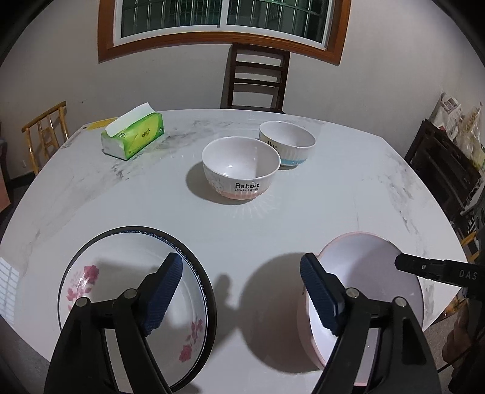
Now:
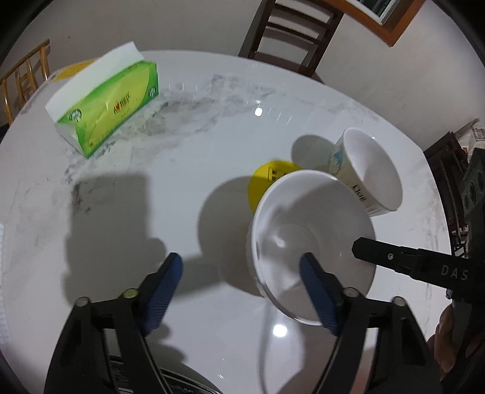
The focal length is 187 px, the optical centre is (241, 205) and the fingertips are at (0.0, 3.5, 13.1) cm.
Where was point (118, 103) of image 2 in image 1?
[144, 133]
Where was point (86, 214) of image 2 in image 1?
[126, 181]
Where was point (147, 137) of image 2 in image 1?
[159, 150]
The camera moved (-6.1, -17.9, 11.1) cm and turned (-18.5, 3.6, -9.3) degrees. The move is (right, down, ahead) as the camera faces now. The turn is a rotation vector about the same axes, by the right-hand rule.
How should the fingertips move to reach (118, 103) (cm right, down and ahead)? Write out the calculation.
In image 1: (144, 133)
Lens distortion: too large to triangulate
Depth by eye ≈ 15.0 cm
Right of the camera ≈ -13.6 cm
Down from the camera ≈ -11.4 cm
Offset = (right, down, depth) − fingertips = (-13.6, -11.4, 15.0) − (0.0, 3.5, 13.1) = (-13.6, -14.9, 1.9) cm
Between the fingers? no
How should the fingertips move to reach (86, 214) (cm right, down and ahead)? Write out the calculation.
In image 1: (126, 181)
Lens distortion: too large to triangulate
Depth by eye ≈ 13.7 cm
Right of the camera ≈ -15.3 cm
Down from the camera ≈ 0.8 cm
Offset = (right, down, depth) − fingertips = (-15.3, 0.8, 13.7) − (0.0, 3.5, 13.1) = (-15.3, -2.7, 0.6) cm
Between the fingers? no
